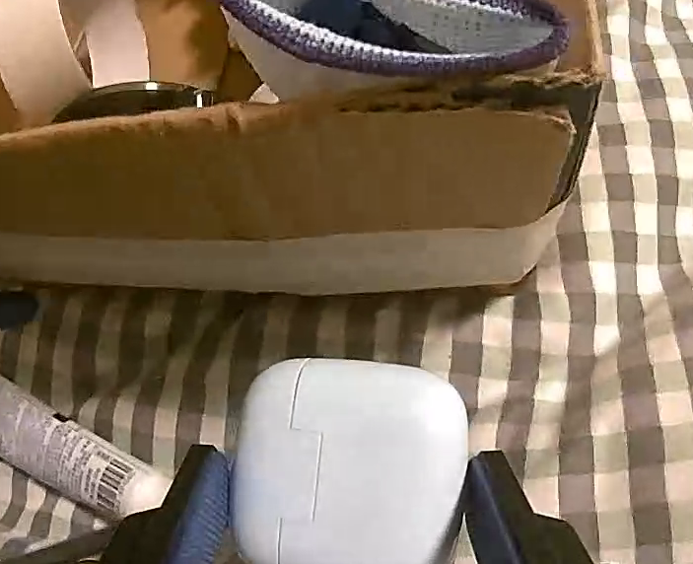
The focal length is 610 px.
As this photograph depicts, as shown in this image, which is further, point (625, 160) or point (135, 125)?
point (625, 160)

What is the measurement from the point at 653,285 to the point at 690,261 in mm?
16

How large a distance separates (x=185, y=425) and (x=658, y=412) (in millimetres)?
147

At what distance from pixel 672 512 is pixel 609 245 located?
0.299 ft

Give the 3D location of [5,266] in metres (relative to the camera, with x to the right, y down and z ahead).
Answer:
(-0.115, -0.006, 0.182)

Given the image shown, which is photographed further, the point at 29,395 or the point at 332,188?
the point at 29,395

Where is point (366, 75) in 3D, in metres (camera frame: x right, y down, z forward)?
(0.003, -0.035, 0.099)

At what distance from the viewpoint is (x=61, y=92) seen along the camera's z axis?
0.182 metres

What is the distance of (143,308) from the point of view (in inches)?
8.43

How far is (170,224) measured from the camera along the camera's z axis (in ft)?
0.476

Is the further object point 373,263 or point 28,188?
point 373,263

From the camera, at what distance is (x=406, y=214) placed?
135 millimetres

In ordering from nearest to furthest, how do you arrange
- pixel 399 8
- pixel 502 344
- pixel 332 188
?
pixel 399 8
pixel 332 188
pixel 502 344

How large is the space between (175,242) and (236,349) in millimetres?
55

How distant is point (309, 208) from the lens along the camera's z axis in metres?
0.135

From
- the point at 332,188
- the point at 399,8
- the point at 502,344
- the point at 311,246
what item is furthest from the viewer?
the point at 502,344

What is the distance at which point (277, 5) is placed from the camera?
0.102 meters

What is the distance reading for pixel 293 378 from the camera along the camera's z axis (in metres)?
0.112

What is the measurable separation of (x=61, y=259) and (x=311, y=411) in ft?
0.356

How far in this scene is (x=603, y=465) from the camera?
142mm

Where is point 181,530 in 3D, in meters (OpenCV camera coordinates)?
(-0.025, 0.038, 0.085)

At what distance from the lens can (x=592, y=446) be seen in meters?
0.147
